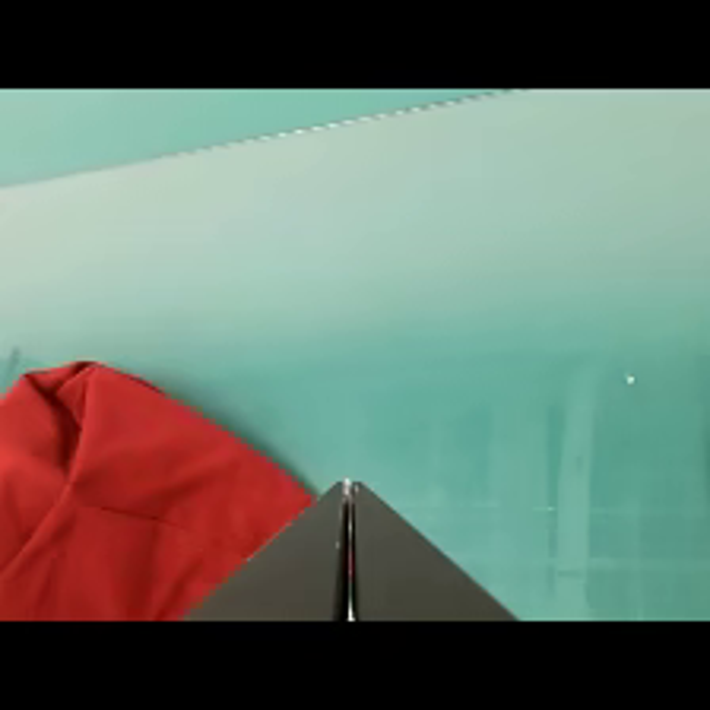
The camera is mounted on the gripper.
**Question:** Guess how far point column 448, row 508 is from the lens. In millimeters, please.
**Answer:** About 459 millimeters from the camera.

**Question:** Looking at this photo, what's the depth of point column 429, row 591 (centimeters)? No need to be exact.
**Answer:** It's 11 centimeters away.

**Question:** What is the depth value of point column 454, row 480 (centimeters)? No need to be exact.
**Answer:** Roughly 46 centimeters from the viewpoint.

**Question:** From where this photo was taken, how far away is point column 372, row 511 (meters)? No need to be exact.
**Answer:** 0.15 meters or so.

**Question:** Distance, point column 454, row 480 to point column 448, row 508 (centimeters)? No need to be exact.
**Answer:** Somewhere around 2 centimeters.

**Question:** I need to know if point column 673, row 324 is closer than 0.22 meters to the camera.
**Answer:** No.

